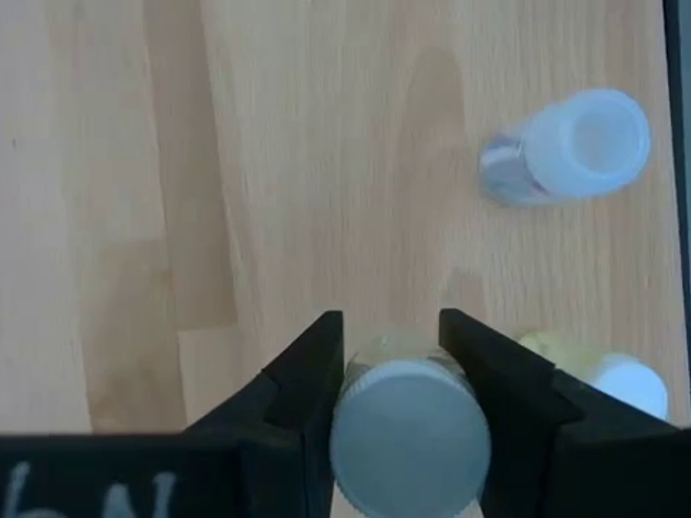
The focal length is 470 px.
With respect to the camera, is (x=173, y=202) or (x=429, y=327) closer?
(x=429, y=327)

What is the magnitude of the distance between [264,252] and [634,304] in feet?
0.532

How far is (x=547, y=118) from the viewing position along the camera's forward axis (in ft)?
0.479

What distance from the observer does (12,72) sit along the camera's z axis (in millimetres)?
225

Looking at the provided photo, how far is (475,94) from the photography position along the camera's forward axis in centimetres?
19.6

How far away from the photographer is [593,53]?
0.198 m

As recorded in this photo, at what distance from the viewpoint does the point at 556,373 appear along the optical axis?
0.244 ft

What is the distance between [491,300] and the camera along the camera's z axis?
200 millimetres

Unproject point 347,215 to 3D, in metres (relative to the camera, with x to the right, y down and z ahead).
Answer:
(0.001, -0.018, 0.195)

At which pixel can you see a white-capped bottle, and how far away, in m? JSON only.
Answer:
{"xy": [565, 147], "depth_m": 0.143}

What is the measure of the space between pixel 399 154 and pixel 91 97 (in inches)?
6.18

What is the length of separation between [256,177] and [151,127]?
3.10 inches

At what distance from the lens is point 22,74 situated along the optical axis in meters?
0.226

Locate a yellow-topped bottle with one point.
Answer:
[602, 377]

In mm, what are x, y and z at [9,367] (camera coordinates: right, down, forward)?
(-169, 55, 232)

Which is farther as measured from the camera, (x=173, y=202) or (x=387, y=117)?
(x=173, y=202)

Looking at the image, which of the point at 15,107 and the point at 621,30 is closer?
the point at 621,30

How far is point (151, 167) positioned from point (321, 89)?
0.324ft

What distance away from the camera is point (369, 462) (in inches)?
2.90
